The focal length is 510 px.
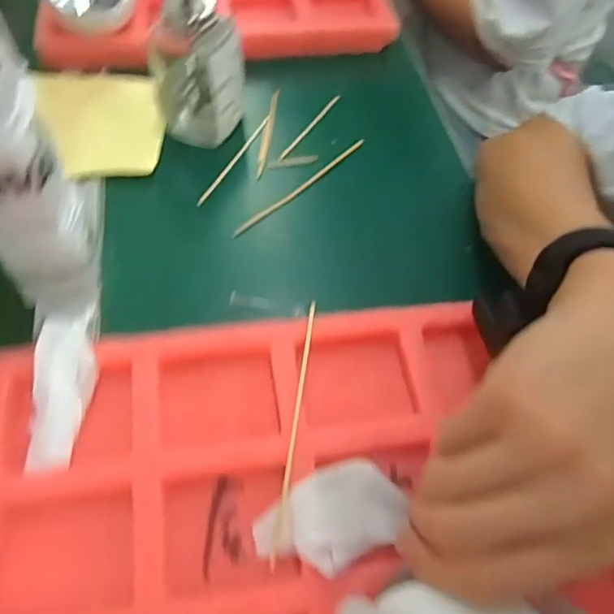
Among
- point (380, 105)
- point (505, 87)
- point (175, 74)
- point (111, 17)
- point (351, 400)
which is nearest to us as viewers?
point (351, 400)

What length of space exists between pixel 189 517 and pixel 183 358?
0.279ft

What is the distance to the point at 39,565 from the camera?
0.24 meters

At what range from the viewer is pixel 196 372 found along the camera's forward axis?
290 millimetres

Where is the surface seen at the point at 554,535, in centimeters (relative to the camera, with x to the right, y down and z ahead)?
(8.2, 7.6, 17.0)

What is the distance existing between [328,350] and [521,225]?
138 millimetres

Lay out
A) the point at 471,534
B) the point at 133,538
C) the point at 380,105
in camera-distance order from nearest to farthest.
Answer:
the point at 471,534, the point at 133,538, the point at 380,105

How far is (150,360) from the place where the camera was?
0.951 feet

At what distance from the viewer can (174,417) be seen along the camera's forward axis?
27.7 centimetres

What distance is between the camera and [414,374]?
30.2 cm

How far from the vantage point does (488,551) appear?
177 mm

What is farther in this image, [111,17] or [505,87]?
[505,87]

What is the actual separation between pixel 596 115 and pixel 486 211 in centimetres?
9.1

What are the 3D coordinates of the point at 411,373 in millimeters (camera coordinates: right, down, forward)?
(62, 39, 302)

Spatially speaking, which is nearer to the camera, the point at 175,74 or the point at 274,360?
the point at 274,360

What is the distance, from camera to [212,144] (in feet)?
1.42

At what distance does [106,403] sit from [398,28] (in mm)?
444

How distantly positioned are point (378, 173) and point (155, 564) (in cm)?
40.5

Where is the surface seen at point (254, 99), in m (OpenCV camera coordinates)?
(-0.050, -0.196, 0.483)

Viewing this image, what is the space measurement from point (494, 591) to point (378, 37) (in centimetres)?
48.7

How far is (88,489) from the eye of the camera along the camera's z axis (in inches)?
10.21

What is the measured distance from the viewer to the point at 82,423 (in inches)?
10.81

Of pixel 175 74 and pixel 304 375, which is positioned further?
pixel 175 74
